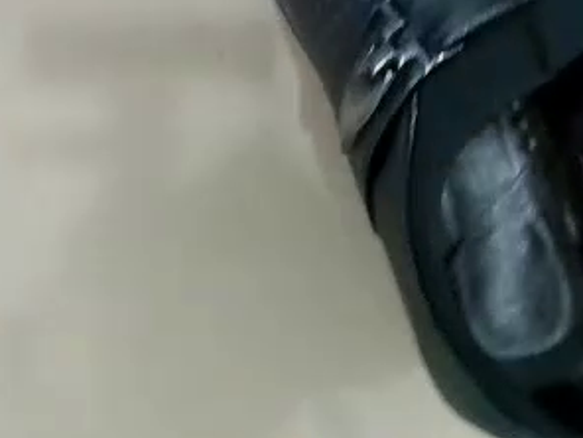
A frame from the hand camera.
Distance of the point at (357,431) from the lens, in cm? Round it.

I'd say 26 centimetres.

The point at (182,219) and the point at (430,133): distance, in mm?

roughly 109 millimetres

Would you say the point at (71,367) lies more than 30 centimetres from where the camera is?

No.

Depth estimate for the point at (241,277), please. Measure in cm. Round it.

The point at (241,277) sits about 25 centimetres away.

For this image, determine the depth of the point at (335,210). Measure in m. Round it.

Roughly 0.24 metres.

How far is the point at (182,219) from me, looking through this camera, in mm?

Depth: 239 millimetres.

